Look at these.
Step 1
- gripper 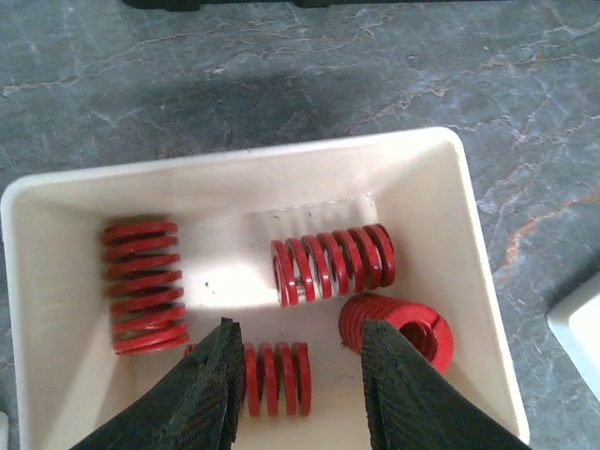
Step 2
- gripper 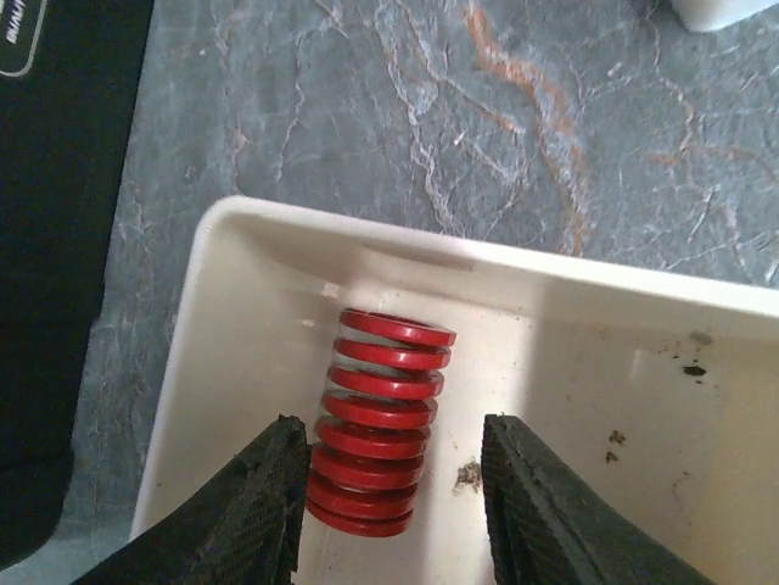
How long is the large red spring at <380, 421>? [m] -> 0.052 meters
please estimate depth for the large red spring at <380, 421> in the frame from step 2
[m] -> 0.110 meters
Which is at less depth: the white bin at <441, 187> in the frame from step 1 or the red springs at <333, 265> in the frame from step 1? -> the white bin
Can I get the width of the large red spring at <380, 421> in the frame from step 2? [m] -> 0.026 meters
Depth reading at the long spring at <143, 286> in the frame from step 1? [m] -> 0.147 meters
